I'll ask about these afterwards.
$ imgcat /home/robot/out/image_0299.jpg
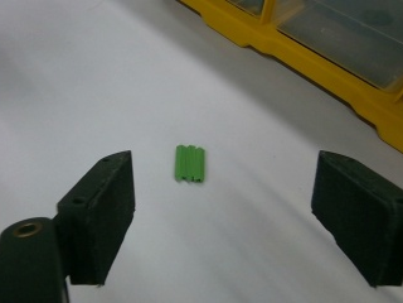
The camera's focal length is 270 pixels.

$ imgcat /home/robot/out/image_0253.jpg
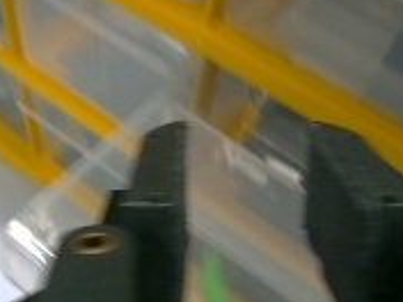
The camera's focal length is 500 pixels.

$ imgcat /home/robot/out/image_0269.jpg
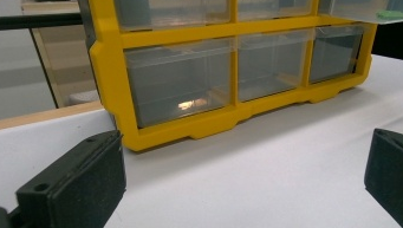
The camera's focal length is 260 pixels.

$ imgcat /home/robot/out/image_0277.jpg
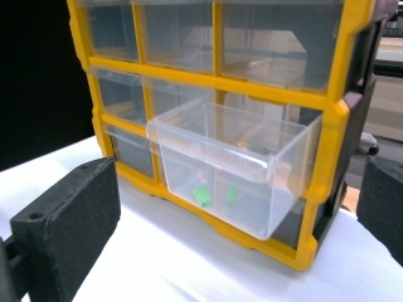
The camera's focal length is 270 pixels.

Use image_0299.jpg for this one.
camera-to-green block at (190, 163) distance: 7.3 in
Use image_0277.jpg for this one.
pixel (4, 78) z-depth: 44.4 in
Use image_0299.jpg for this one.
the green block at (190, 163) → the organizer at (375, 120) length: 5.4 in
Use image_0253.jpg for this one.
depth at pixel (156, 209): 3.0 in
